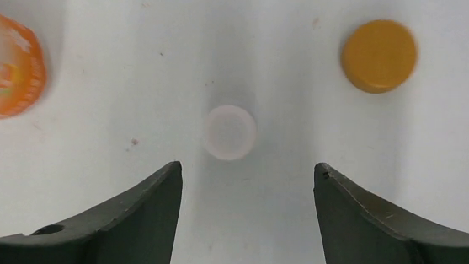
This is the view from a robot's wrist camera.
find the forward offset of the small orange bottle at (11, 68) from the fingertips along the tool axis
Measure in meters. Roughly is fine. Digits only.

0.06

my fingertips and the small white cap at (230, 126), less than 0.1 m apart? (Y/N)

Y

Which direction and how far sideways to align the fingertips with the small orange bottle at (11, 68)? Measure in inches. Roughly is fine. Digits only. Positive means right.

-5

